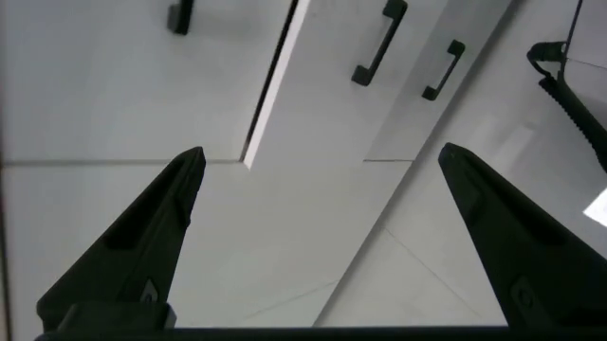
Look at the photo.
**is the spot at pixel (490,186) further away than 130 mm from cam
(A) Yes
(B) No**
(B)

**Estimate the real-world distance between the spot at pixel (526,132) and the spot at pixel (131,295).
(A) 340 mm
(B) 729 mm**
(B)

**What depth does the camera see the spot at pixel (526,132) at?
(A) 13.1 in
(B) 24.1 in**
(B)

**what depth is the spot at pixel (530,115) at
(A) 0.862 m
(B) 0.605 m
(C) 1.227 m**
(B)

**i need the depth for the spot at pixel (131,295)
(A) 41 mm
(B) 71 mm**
(B)

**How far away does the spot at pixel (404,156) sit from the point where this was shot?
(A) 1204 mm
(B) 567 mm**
(B)

